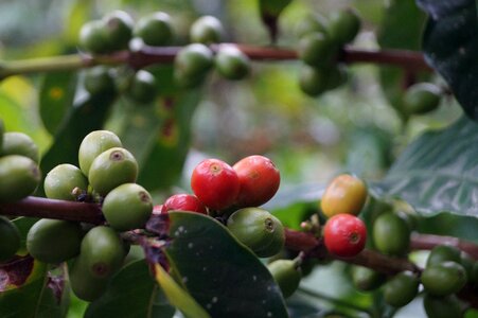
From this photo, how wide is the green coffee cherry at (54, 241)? 13mm
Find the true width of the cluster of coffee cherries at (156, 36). 33mm
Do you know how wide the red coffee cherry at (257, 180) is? 13mm
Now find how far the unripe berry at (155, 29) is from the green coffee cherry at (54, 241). 147mm
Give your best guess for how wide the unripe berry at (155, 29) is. 13mm
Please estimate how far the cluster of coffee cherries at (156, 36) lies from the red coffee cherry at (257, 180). 131mm
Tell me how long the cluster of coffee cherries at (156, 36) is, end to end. 62mm
